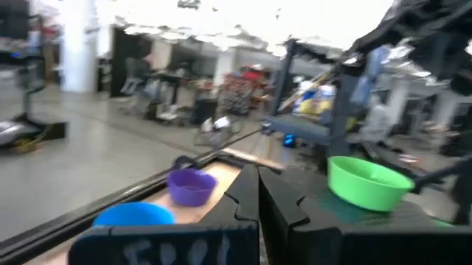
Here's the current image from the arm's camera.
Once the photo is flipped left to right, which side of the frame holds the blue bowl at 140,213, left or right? right
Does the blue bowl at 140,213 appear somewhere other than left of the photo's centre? no
